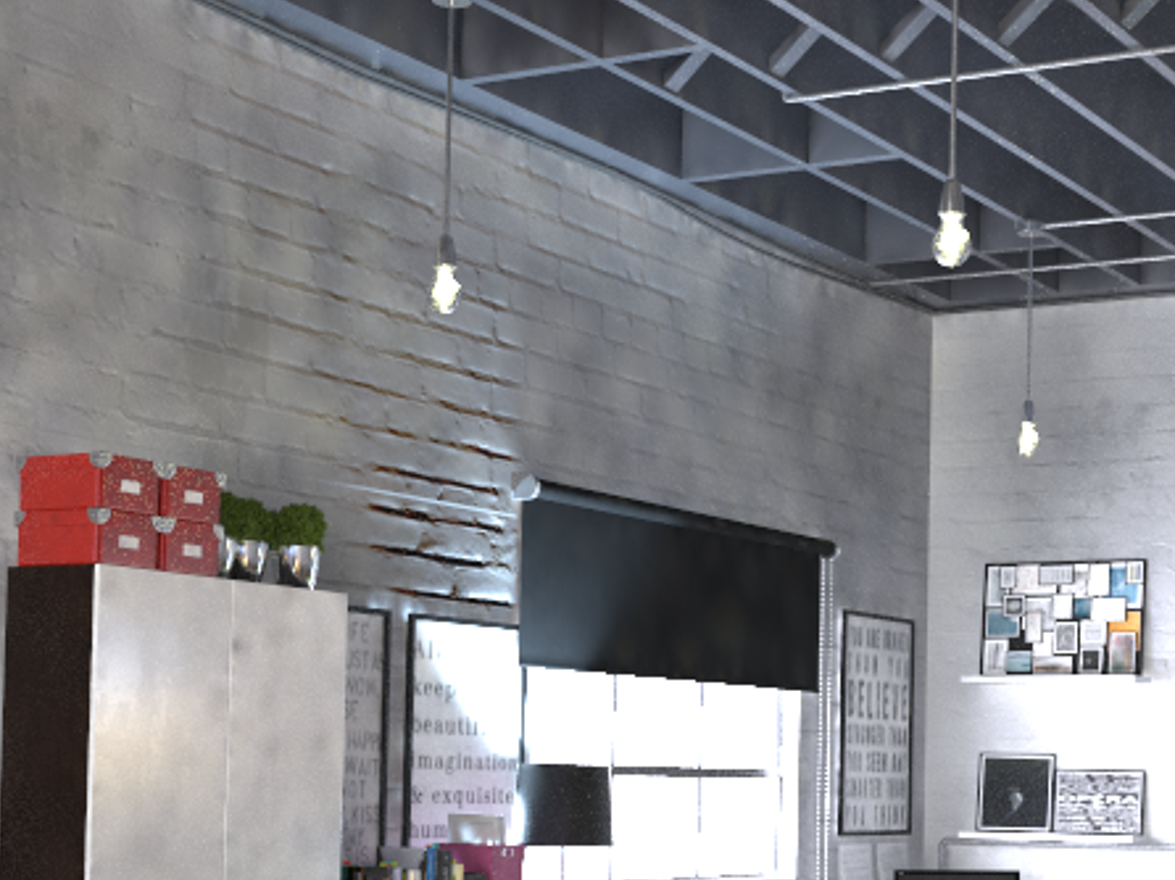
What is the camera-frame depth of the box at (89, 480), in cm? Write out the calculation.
Edges: (20, 481), (158, 485)
Physical span across the view ≈ 32.7 cm
Span in pixels = √((158 − 20)² + (485 − 481)²) = 138 px
Focal length ≈ 2340 px
Depth = focal length × physical span / span in pixels = 2340 × 32.7 / 138 = 554.5 cm
